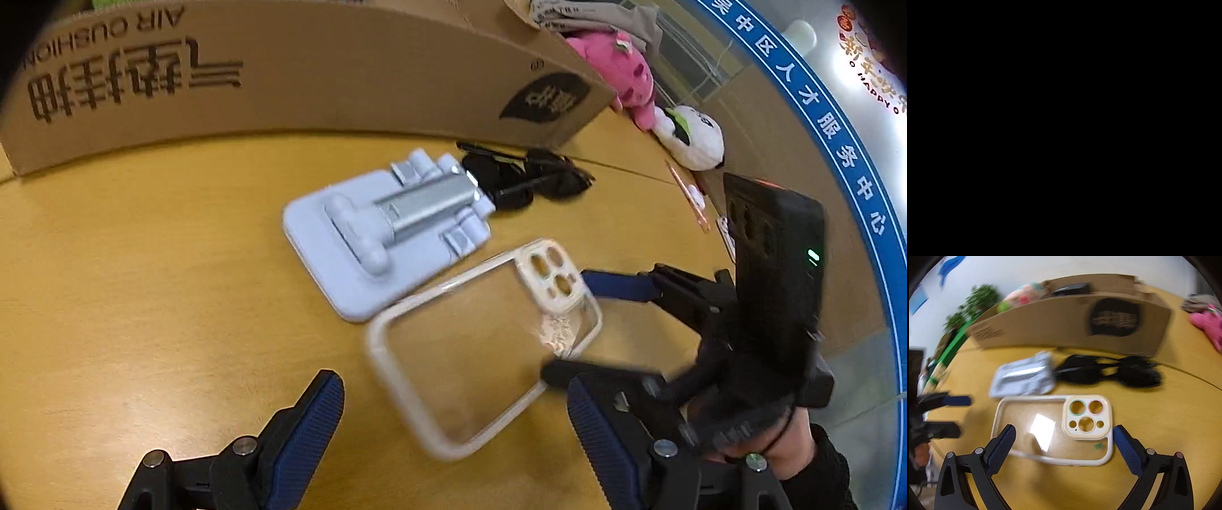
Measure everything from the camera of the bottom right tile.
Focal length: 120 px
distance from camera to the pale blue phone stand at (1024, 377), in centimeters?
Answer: Approximately 14.6 cm
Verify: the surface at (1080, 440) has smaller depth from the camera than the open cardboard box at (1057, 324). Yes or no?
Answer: Yes
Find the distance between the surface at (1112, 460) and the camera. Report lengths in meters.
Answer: Approximately 0.096 m
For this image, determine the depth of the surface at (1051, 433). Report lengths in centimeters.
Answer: Approximately 12.5 cm
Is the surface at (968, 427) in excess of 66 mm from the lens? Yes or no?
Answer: Yes
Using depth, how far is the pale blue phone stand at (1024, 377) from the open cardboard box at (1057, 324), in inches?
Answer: Approximately 3.2 in
